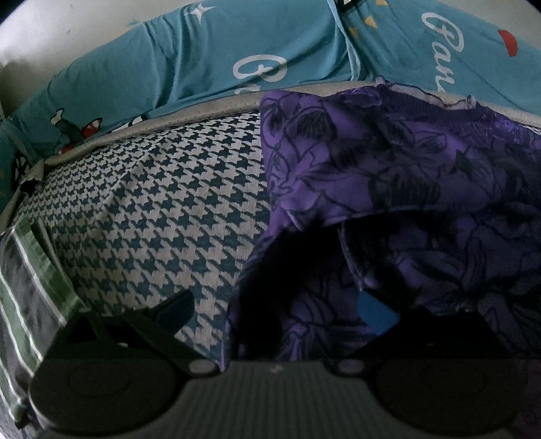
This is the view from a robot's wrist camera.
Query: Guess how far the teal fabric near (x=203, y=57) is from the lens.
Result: 11.2 in
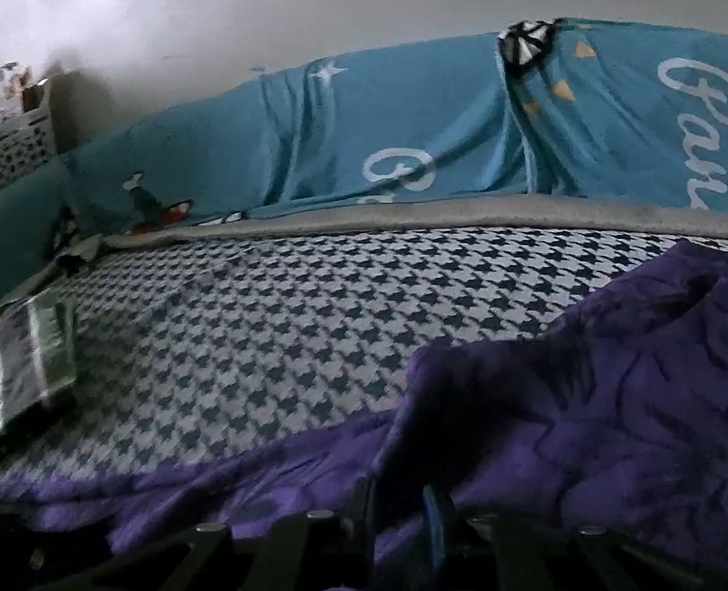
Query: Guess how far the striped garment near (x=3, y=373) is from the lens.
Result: 13.8 in
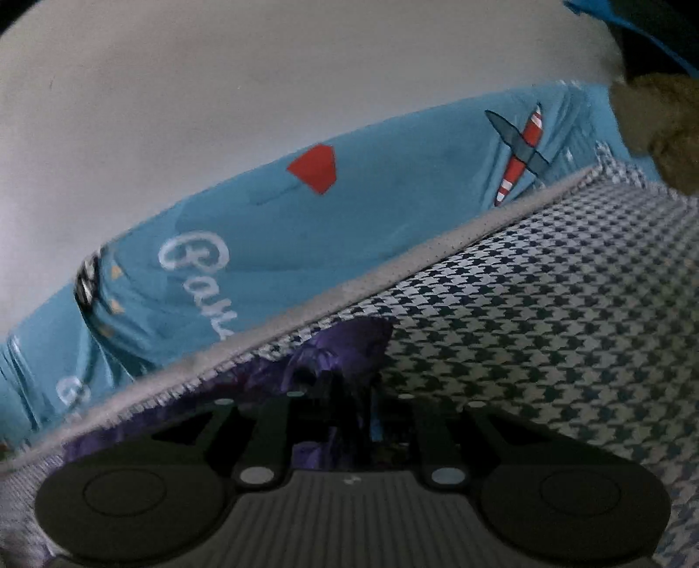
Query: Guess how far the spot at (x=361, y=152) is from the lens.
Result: 14.2 in
